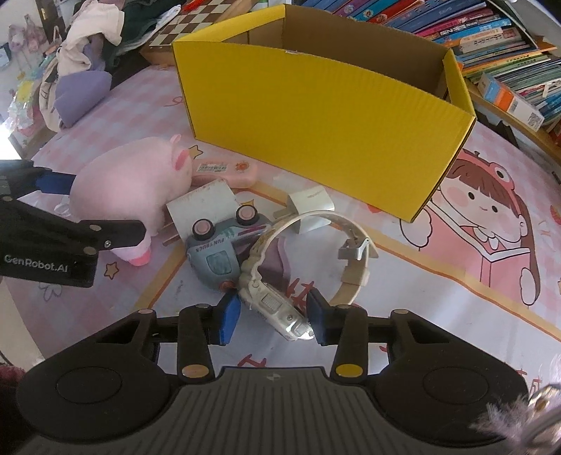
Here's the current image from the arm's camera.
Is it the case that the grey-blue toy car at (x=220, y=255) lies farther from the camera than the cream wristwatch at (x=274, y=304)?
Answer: yes
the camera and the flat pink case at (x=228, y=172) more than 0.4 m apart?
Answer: no
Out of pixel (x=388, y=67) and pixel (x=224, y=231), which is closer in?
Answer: pixel (x=224, y=231)
